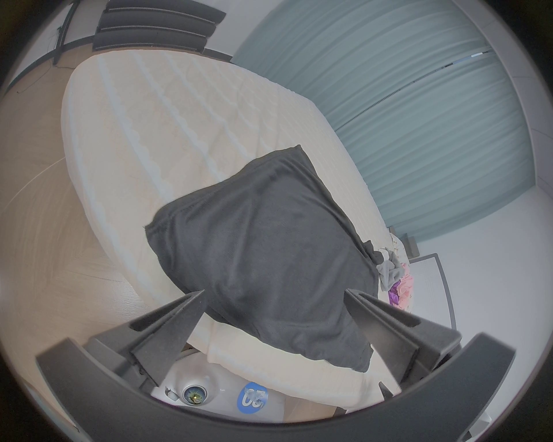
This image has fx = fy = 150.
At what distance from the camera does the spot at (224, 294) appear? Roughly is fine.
approx. 148 mm
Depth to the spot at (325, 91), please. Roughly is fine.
approx. 1165 mm
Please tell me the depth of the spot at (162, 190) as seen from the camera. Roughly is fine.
approx. 140 mm
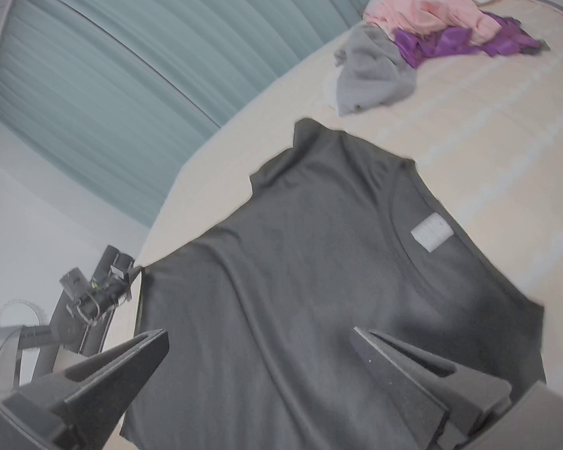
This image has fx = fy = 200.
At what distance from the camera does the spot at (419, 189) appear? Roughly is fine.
approx. 182 mm
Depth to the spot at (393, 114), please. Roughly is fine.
approx. 267 mm
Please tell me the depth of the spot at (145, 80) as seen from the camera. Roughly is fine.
approx. 1096 mm
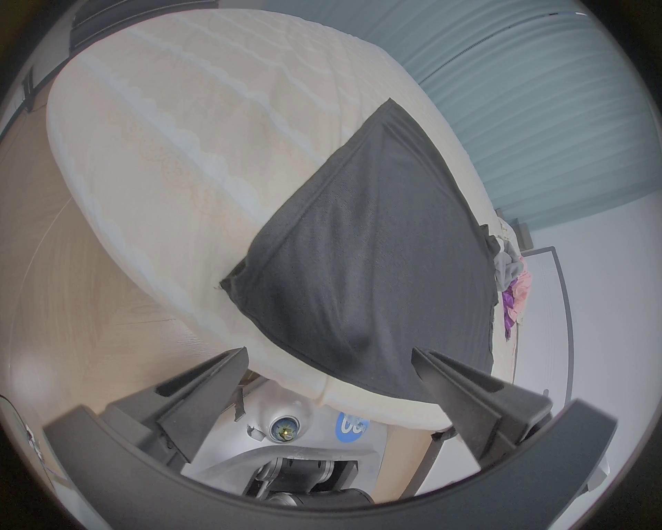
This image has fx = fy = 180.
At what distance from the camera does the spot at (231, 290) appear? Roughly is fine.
approx. 90 mm
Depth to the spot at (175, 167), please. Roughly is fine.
approx. 81 mm
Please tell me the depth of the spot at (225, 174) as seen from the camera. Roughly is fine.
approx. 99 mm
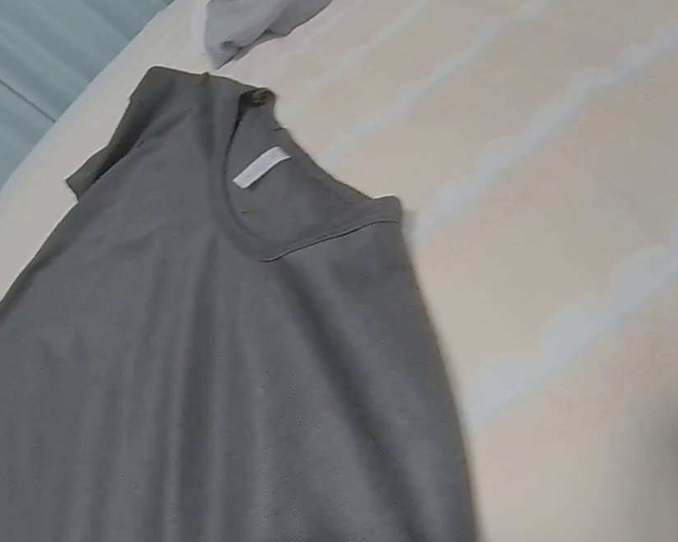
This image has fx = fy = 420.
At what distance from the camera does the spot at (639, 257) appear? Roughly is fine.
approx. 127 mm
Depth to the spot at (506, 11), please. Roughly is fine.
approx. 234 mm
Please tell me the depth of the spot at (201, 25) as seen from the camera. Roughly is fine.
approx. 614 mm
